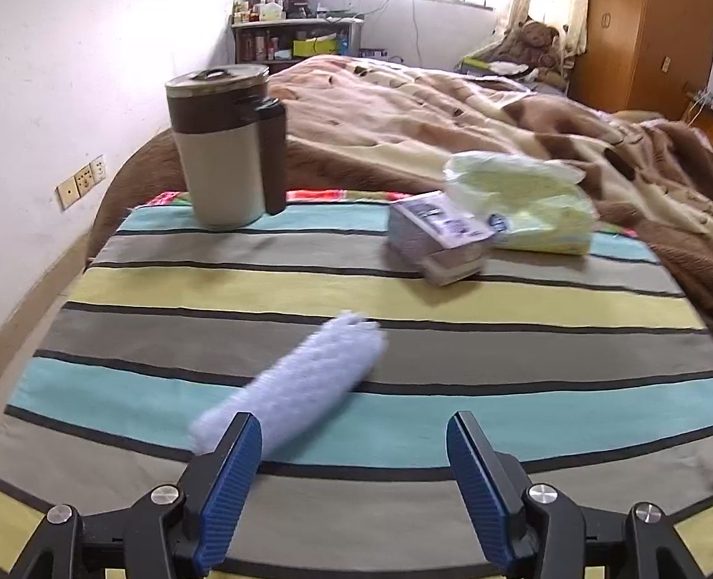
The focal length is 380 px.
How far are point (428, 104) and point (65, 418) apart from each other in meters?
0.958

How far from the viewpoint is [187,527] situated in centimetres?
6.4

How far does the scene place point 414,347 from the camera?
22.6 centimetres

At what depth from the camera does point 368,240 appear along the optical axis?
0.309 metres

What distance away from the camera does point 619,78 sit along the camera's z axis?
1.456 meters

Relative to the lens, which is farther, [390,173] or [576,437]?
[390,173]

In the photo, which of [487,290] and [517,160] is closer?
[487,290]

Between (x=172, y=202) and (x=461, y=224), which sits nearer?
(x=461, y=224)

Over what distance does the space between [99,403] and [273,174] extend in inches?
7.73

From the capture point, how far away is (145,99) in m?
1.251

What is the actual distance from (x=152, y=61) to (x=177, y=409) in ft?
5.364

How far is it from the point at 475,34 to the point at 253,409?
2.659 meters

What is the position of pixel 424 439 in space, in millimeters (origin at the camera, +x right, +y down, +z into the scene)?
(34, 75, 179)

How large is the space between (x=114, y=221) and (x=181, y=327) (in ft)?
1.216

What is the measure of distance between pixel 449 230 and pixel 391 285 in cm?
5.7

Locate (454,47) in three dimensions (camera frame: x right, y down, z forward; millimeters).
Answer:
(630, -1604, 2093)

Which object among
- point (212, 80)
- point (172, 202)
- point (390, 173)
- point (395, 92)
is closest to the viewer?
point (212, 80)

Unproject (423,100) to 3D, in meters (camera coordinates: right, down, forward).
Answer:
(0.173, -0.500, 0.912)

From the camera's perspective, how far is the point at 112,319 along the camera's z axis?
230 mm

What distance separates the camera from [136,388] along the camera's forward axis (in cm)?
19.0

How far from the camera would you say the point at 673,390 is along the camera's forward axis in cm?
20.1

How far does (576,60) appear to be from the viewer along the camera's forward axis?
1.897 metres

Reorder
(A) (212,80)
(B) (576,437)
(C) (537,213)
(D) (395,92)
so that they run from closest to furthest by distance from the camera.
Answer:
(B) (576,437), (A) (212,80), (C) (537,213), (D) (395,92)
